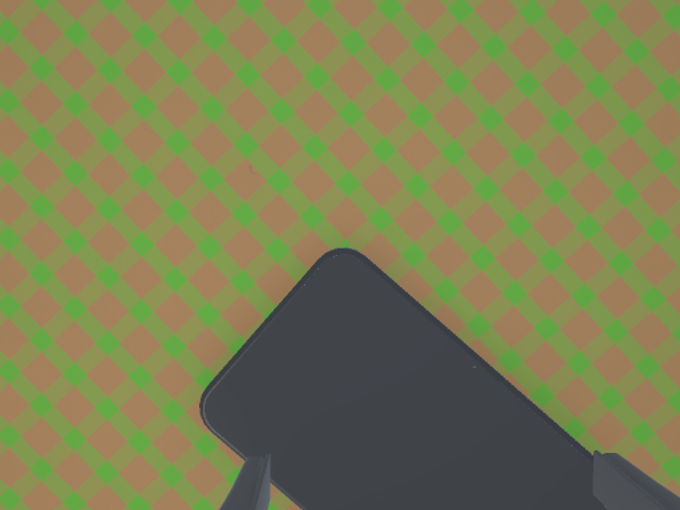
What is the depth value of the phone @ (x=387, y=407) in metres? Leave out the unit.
0.151
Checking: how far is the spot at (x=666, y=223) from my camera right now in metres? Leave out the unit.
0.154
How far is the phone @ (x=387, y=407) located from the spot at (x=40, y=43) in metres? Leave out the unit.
0.151
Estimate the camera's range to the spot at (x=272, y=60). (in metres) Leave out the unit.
0.154
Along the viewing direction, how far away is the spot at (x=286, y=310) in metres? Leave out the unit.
0.150
